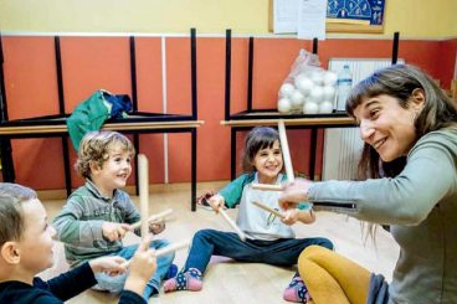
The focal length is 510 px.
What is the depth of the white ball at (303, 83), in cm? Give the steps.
Edge pixels: (296, 78), (311, 89)
Physical size ≈ 13.5 cm
Size in the image = √((311 − 296)² + (89 − 78)²) = 19 px
Distance from the camera = focal length × physical size ÷ size in the image = 510 × 13.5 ÷ 19 = 362.4 cm
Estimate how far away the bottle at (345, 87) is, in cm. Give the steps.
Edge pixels: (345, 63), (342, 111)
Physical size ≈ 36.1 cm
Size in the image = √((345 − 342)² + (111 − 63)²) = 48 px
Distance from the camera = focal length × physical size ÷ size in the image = 510 × 36.1 ÷ 48 = 383.6 cm
